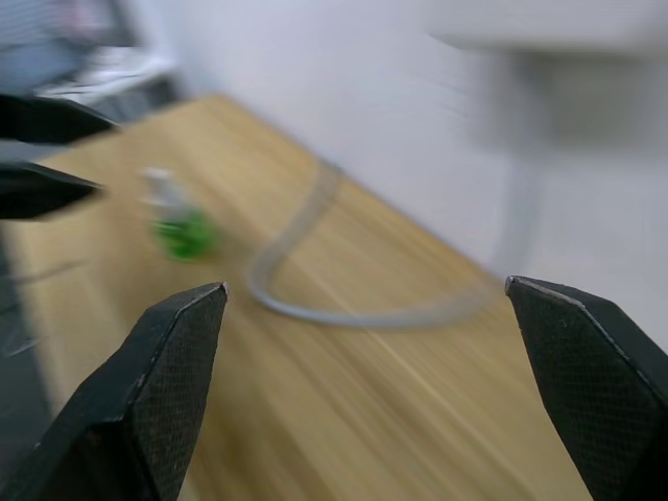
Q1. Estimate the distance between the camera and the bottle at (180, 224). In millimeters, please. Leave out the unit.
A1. 357

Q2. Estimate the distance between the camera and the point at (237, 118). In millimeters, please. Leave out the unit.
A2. 556

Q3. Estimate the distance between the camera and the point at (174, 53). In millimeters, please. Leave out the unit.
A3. 772

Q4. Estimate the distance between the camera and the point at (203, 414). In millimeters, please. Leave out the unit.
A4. 83

